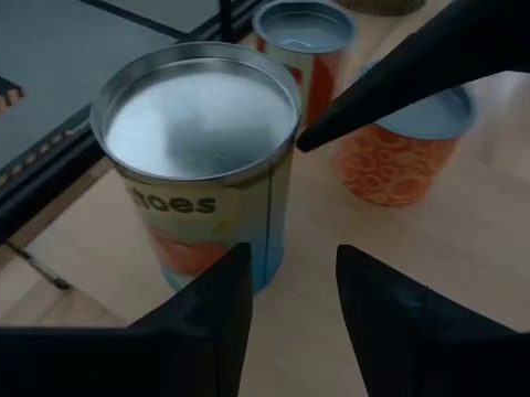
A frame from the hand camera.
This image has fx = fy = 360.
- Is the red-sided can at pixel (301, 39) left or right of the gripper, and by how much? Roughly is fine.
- right 10 mm
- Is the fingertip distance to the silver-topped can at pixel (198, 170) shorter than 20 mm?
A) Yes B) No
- B
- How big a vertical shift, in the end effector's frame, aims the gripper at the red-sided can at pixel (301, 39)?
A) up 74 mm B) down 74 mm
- A
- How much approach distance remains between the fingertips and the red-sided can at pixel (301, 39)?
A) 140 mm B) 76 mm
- A
